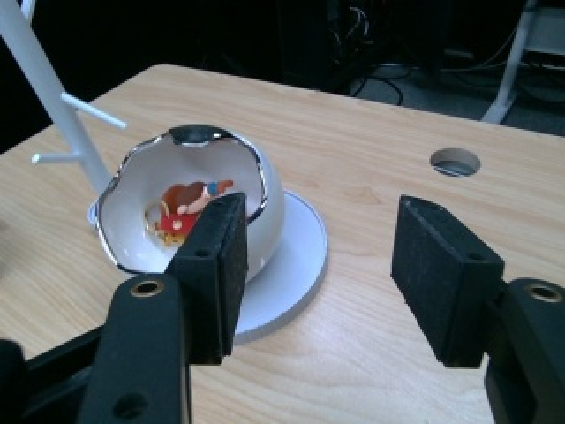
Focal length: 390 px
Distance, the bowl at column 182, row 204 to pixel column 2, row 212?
26.7 centimeters
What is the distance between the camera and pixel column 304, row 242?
32.7 centimeters
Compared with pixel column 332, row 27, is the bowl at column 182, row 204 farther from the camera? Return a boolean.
False
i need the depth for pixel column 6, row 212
43.9 centimeters
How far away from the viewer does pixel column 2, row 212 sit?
44.0 centimeters
